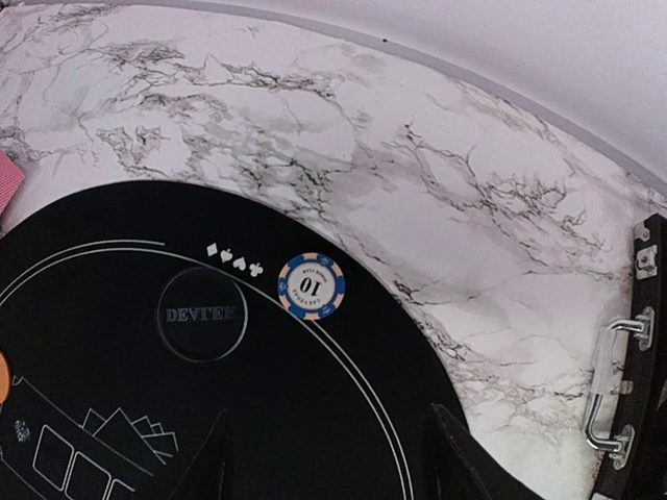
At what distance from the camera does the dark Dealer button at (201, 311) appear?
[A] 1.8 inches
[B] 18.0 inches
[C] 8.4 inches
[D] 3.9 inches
C
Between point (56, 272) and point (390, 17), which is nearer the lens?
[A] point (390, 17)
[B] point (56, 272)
B
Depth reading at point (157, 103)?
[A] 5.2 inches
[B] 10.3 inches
B
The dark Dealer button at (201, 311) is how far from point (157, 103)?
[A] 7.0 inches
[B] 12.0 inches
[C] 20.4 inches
A
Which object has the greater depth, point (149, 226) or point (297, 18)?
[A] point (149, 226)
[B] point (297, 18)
B
